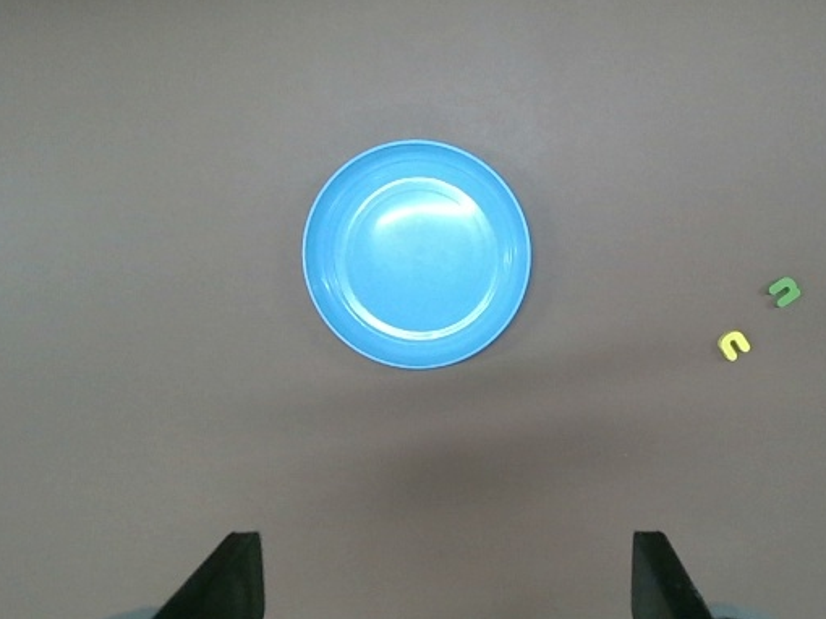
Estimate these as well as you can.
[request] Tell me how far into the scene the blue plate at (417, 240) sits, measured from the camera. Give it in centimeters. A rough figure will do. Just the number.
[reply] 56
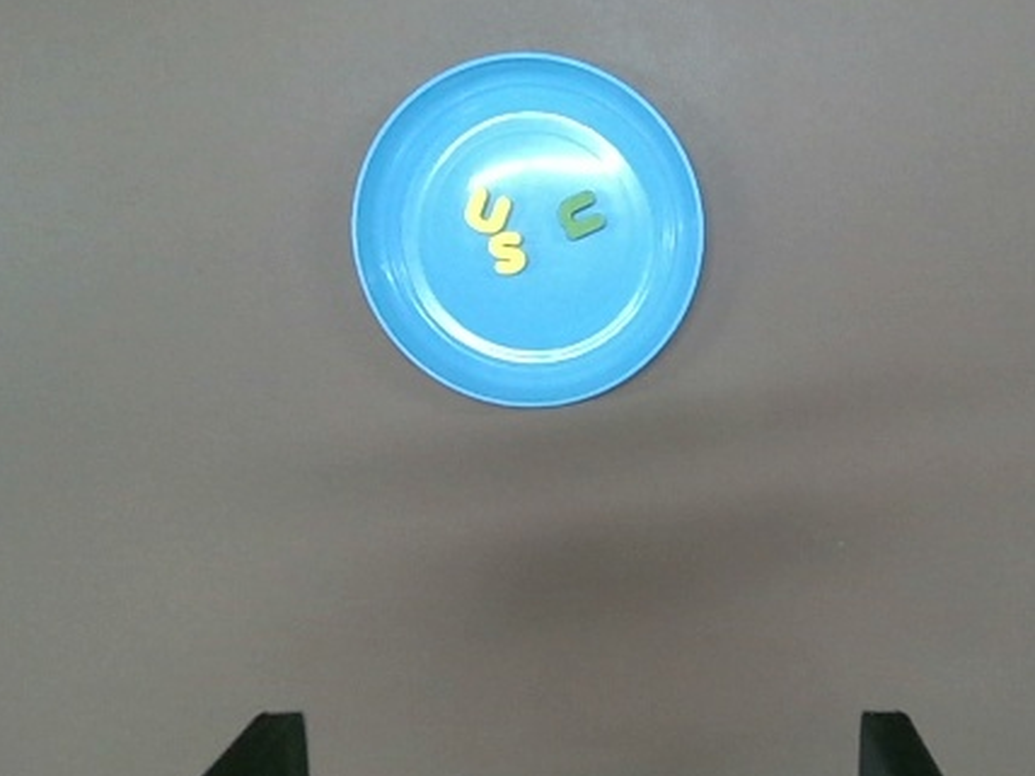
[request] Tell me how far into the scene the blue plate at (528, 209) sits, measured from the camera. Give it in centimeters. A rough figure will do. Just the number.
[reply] 54
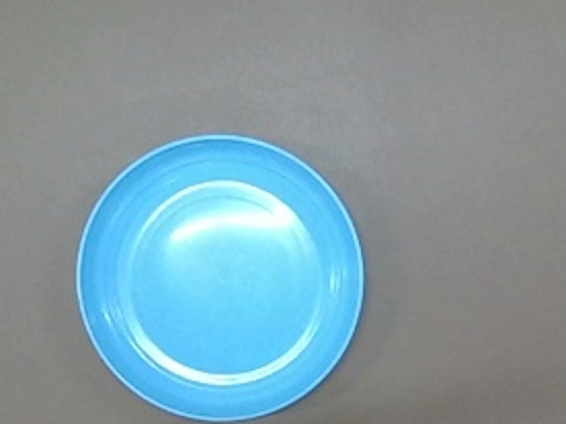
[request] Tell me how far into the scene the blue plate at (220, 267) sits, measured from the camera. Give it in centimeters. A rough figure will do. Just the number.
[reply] 56
